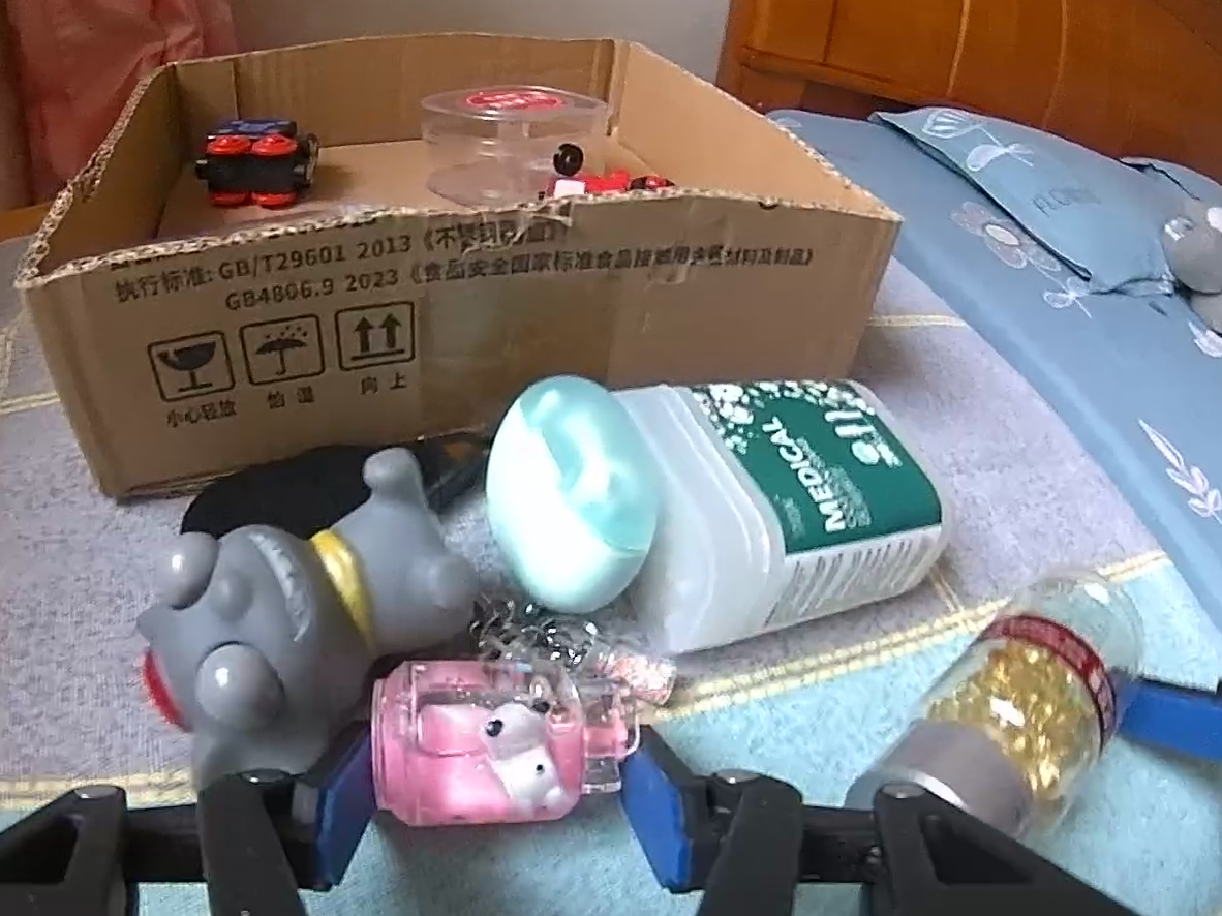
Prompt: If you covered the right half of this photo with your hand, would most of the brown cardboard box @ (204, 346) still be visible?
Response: yes

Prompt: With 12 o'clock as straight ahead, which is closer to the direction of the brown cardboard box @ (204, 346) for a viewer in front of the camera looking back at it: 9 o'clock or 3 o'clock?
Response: 3 o'clock

